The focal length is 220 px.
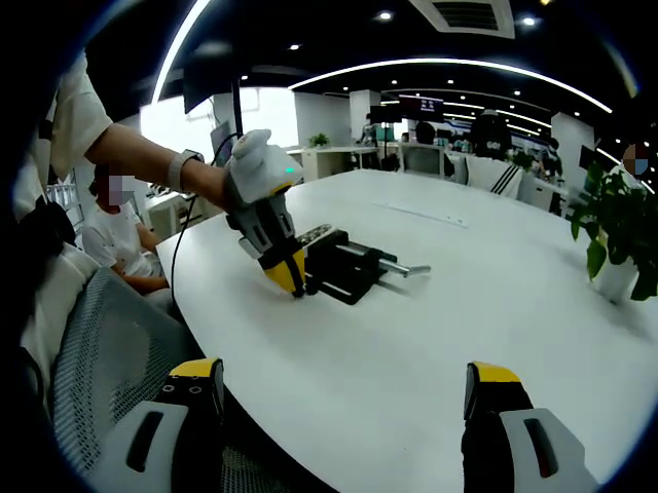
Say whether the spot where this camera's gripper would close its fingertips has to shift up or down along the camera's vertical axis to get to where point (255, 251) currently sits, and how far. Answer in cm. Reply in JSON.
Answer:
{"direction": "up", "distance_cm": 7.2}

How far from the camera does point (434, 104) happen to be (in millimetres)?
2193

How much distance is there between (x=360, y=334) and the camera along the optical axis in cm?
24.4

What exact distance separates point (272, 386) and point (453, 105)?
22.047ft

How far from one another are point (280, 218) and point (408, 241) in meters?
0.272

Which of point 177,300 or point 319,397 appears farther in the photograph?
point 177,300

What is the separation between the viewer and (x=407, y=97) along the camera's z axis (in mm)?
2220

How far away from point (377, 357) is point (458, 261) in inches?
9.88

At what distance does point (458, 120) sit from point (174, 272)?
6489mm

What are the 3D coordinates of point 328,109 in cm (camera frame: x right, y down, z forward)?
(-28.4, -434.8, 518.5)

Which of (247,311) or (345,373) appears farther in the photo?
(247,311)

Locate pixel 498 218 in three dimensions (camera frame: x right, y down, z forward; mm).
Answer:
(502, -131, 540)

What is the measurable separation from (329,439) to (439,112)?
3.340m

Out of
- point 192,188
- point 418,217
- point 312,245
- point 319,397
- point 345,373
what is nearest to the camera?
point 319,397

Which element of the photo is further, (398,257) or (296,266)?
(398,257)

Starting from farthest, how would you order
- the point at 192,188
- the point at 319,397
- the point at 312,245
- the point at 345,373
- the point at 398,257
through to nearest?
1. the point at 398,257
2. the point at 312,245
3. the point at 192,188
4. the point at 345,373
5. the point at 319,397

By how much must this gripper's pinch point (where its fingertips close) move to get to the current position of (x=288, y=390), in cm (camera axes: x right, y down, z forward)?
(-5.4, 6.9, 5.9)

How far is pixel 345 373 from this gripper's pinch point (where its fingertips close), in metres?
0.093

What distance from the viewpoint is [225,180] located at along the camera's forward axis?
220 mm

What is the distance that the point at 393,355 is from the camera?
214 mm

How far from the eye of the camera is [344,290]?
311 mm

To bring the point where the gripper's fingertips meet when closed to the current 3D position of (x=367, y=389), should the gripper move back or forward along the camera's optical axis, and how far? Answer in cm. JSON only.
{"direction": "forward", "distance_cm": 5.7}

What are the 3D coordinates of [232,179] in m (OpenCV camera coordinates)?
(-0.117, -0.089, 0.209)

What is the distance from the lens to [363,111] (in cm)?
498.3

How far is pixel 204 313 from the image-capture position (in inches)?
10.88

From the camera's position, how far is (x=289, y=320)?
10.50 inches

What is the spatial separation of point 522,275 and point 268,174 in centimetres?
44.9
